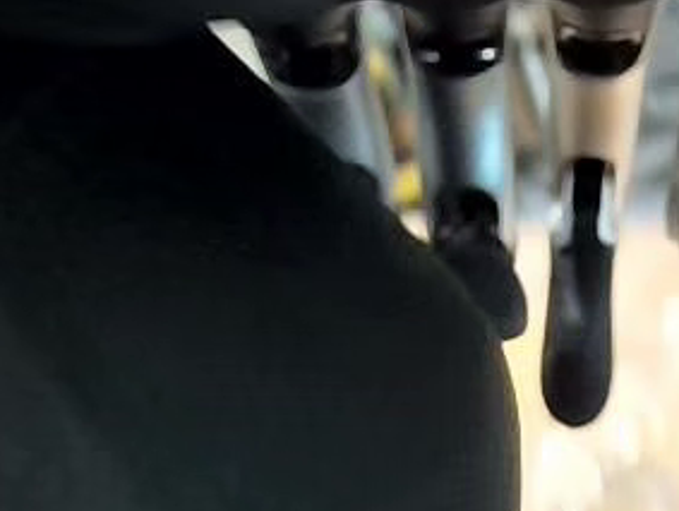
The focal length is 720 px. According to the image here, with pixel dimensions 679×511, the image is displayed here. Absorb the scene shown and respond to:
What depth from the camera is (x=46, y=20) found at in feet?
0.201

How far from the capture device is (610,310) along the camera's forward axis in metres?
0.117

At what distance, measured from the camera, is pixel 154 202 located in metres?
0.065

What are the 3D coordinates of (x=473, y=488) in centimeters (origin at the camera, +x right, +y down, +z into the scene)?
(1.6, 2.7, 8.2)

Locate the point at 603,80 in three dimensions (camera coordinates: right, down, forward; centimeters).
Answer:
(4.4, -2.9, 11.6)

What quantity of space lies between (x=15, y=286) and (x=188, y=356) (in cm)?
1.3

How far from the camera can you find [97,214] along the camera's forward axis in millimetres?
62

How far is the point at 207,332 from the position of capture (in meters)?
0.065

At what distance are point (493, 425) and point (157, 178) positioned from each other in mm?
46

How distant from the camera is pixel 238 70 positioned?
0.238 ft

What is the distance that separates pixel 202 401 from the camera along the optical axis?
0.063 m

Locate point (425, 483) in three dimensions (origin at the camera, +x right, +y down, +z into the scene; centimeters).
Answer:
(0.9, 2.5, 7.8)

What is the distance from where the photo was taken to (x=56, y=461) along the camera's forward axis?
5.6cm

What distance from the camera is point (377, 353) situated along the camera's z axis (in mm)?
76
